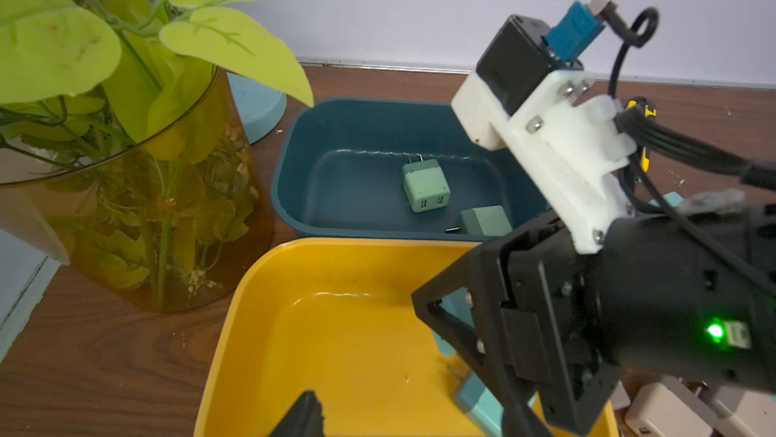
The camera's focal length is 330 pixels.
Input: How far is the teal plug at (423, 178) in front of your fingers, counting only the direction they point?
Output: approximately 26.4 cm
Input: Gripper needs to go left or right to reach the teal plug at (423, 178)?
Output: right
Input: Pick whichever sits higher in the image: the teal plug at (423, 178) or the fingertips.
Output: the teal plug at (423, 178)
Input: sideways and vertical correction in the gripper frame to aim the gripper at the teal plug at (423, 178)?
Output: right by 1.9 cm; down by 4.6 cm
